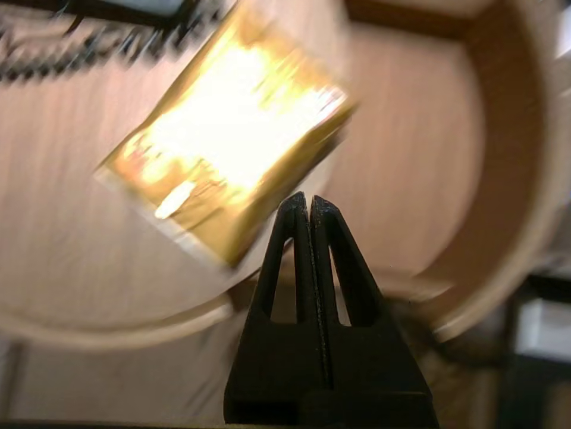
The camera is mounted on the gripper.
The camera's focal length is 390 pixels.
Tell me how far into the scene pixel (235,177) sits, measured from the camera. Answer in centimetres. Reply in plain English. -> The estimated depth of pixel (235,177) from the camera is 23.1 cm.
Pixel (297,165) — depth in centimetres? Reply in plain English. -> Pixel (297,165) sits 23.8 cm from the camera.
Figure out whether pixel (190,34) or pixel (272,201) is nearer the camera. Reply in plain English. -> When pixel (272,201) and pixel (190,34) are compared by distance to the camera, the closer is pixel (272,201).
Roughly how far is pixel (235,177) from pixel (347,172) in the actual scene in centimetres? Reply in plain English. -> Pixel (235,177) and pixel (347,172) sit about 18.3 cm from each other.
